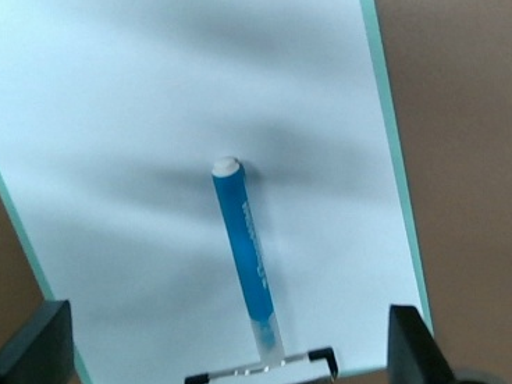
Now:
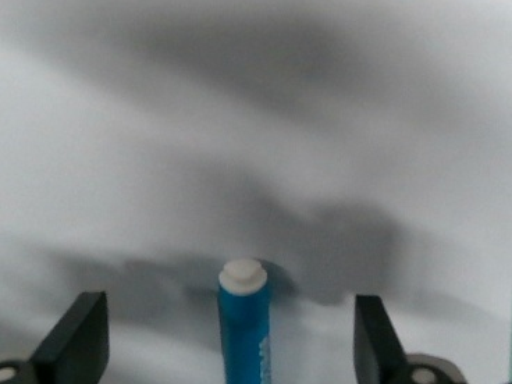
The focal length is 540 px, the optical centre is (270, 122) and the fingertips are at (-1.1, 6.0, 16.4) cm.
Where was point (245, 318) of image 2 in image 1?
[230, 190]
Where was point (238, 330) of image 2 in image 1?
[227, 198]
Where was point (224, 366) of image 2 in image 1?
[224, 222]
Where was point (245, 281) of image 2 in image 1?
[226, 169]
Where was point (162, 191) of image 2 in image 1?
[170, 124]
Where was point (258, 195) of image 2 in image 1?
[226, 119]
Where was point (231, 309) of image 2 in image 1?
[221, 186]
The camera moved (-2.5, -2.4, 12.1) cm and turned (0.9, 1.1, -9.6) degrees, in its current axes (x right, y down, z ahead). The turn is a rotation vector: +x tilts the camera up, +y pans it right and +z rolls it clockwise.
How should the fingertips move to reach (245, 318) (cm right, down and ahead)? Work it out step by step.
Same point in image 1: (230, 190)
Lens distortion: small
Corrected for the turn = (230, 190) rotated by (-0.9, -1.1, 9.6) degrees = (208, 190)
Disparity in y = 190 - 318 = -128 px
Pixels from centre = 190 - 122 = 68 px
Depth = (focal length * move down - pixels from centre * move ahead) / disparity = (540 * (-2.4) - 68 * 12.1) / (-128) = (-1296 - 822.8) / (-128) = -2118.8 / (-128) = 16.6 cm
Right of the camera = (x - centre x) * depth / focal length = (245 - 270) * 16.6 / 540 = -0.8 cm
Down from the camera = (y - centre y) * depth / focal length = (318 - 122) * 16.6 / 540 = 6.0 cm
Offset = (right, down, depth) - fingertips = (-0.8, 6.0, 16.6) - (-1.1, 6.0, 16.4) = (0.3, 0.0, 0.2) cm
Would closing now pinch that exact spot? yes
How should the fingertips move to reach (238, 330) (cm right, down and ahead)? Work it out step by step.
Same point in image 1: (227, 198)
Lens distortion: small
Corrected for the turn = (227, 198) rotated by (-0.9, -1.1, 9.6) degrees = (204, 198)
Disparity in y = 198 - 330 = -132 px
Pixels from centre = 198 - 122 = 76 px
Depth = (focal length * move down - pixels from centre * move ahead) / disparity = (540 * (-2.4) - 76 * 12.1) / (-132) = (-1296 - 919.6) / (-132) = -2215.6 / (-132) = 16.8 cm
Right of the camera = (x - centre x) * depth / focal length = (238 - 270) * 16.8 / 540 = -1.0 cm
Down from the camera = (y - centre y) * depth / focal length = (330 - 122) * 16.8 / 540 = 6.5 cm
Offset = (right, down, depth) - fingertips = (-1.0, 6.5, 16.8) - (-1.1, 6.0, 16.4) = (0.1, 0.5, 0.4) cm
Would closing now pinch that exact spot? yes
